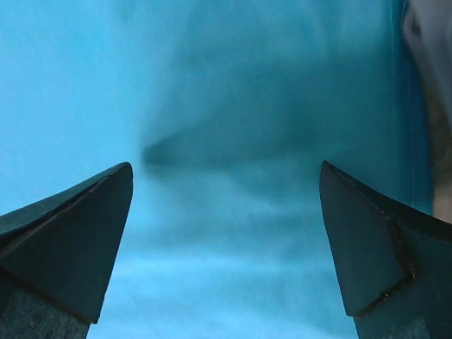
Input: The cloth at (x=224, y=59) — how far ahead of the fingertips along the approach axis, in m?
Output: 0.031m
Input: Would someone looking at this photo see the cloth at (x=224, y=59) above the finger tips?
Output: yes
